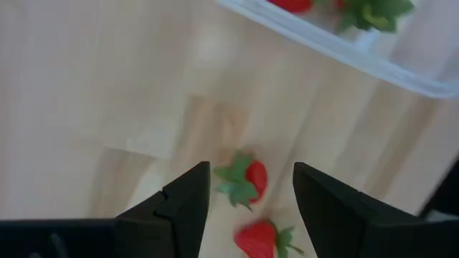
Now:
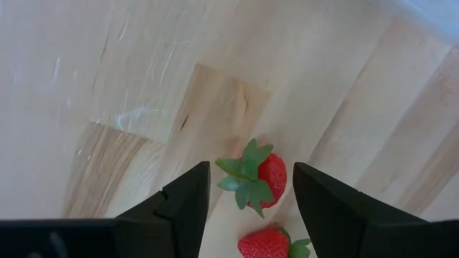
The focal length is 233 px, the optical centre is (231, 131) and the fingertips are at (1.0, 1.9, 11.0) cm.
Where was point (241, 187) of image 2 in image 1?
[232, 189]
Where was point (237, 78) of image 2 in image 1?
[222, 103]
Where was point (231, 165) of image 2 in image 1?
[223, 172]
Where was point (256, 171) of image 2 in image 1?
[243, 175]
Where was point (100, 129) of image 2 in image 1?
[113, 152]
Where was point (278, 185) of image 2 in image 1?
[262, 184]
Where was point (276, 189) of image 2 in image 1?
[260, 188]
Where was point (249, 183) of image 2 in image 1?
[238, 185]
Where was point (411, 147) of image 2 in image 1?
[367, 143]
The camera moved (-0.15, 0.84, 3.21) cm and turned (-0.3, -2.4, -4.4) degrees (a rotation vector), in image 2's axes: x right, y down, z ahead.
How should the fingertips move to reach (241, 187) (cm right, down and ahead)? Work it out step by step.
In image 1: (232, 189)
Lens distortion: small
With the camera's turn undone = (232, 189) rotated by (0.3, 2.4, 4.4) degrees = (237, 188)
Disparity in x = 237 - 241 = -4 px, too small to triangulate
Depth by eye: about 12.4 cm
Right of the camera = (x - centre x) * depth / focal length = (241 - 231) * 12.4 / 233 = 0.5 cm
Down from the camera = (y - centre y) * depth / focal length = (187 - 131) * 12.4 / 233 = 3.0 cm
From the fingertips = (right, down, depth) - fingertips = (0.5, 3.0, 12.4) - (1.0, 1.9, 11.0) = (-0.5, 1.1, 1.4) cm
Between the fingers? maybe
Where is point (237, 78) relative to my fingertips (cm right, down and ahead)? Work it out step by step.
In image 1: (222, 103)
Lens distortion: small
With the camera's turn undone = (222, 103) rotated by (0.3, 2.4, 4.4) degrees = (234, 102)
Disparity in y = 102 - 78 = 24 px
Pixels from centre = 102 - 131 = -29 px
Depth = (focal length * move down - pixels from centre * move ahead) / disparity = (233 * 0.84 - (-29) * 3.21) / 24 = (195.72 - (-93.09)) / 24 = 288.81 / 24 = 12.0 cm
Right of the camera = (x - centre x) * depth / focal length = (237 - 231) * 12.0 / 233 = 0.3 cm
Down from the camera = (y - centre y) * depth / focal length = (78 - 131) * 12.0 / 233 = -2.7 cm
From the fingertips = (right, down, depth) - fingertips = (0.3, -2.7, 12.0) - (1.0, 1.9, 11.0) = (-0.7, -4.6, 1.0) cm
Between the fingers? no
